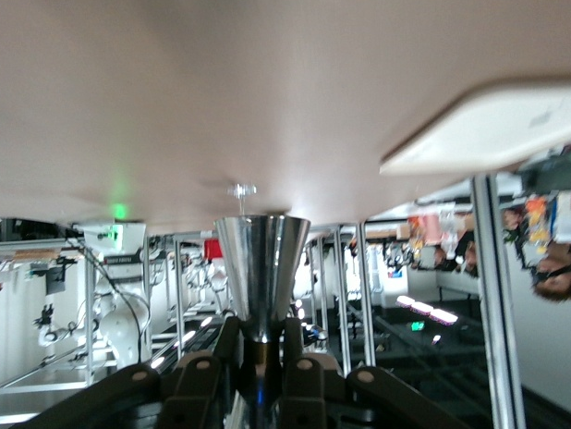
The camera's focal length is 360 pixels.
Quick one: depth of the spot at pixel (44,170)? The spot at pixel (44,170) sits about 50.6 centimeters away.
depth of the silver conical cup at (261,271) 13.9 centimeters from the camera.
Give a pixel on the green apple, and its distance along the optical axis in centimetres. I can't see the green apple here.
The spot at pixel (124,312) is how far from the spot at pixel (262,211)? Around 57.7 centimeters, point to point.
